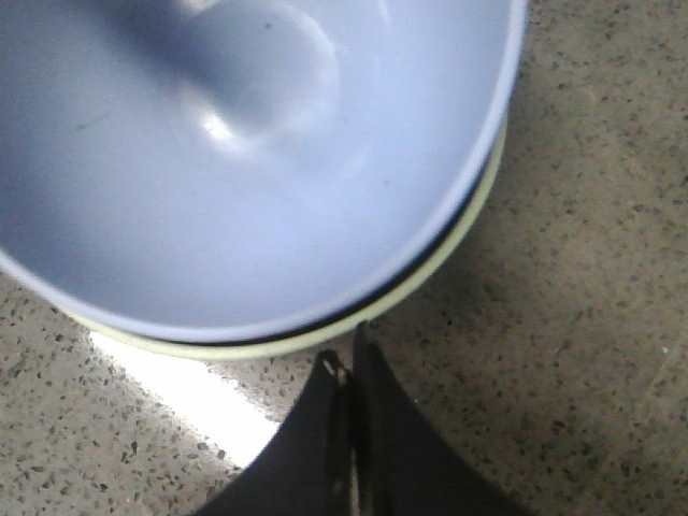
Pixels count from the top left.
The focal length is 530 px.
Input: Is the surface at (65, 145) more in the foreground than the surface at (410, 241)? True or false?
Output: false
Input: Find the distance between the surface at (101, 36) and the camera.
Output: approximately 16.1 centimetres
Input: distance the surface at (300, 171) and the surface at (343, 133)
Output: approximately 1.9 centimetres
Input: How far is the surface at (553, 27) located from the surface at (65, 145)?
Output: approximately 17.5 centimetres
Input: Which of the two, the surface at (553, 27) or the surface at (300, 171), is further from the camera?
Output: the surface at (553, 27)
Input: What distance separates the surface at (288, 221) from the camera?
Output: approximately 16.1 centimetres
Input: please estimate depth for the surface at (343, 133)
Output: approximately 17.2 centimetres
